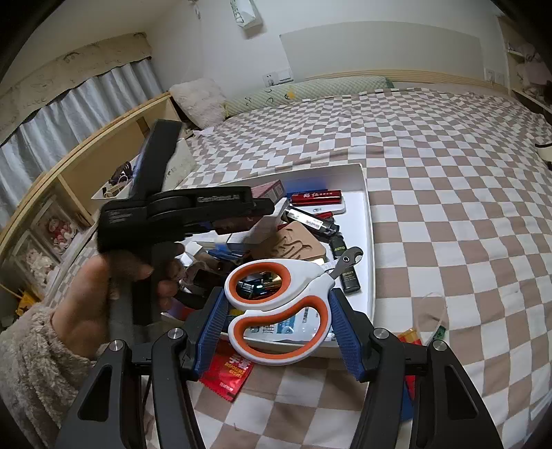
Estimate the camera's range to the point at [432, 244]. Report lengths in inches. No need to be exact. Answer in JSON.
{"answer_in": 8}
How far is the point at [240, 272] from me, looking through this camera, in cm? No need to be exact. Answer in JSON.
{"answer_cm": 12}
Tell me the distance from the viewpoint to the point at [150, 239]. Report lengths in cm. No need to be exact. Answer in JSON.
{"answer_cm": 13}
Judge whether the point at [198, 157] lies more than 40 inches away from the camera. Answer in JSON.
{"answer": false}
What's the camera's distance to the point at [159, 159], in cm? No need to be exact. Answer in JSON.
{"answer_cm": 14}
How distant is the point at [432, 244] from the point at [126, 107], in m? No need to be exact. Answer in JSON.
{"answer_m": 1.48}
